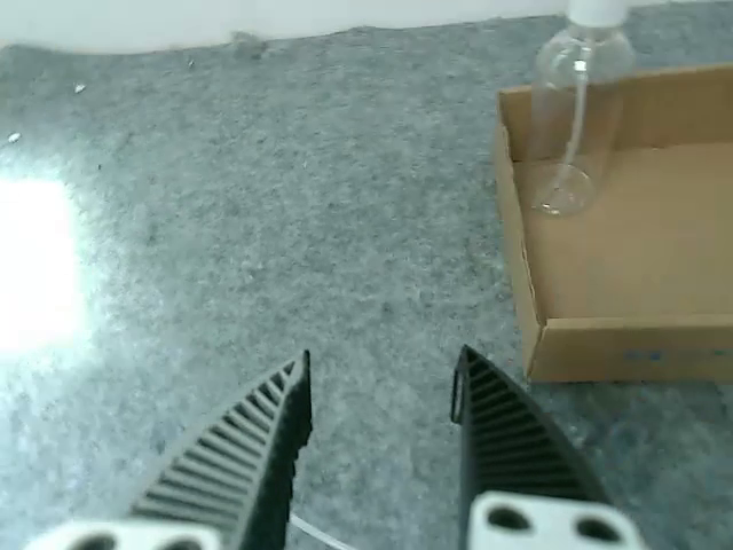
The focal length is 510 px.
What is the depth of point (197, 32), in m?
0.45
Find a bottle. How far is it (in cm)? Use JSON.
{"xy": [586, 60], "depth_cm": 22.1}
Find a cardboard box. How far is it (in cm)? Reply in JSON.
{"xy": [622, 283], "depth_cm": 26.2}
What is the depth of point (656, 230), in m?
0.28
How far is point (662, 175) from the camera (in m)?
0.29
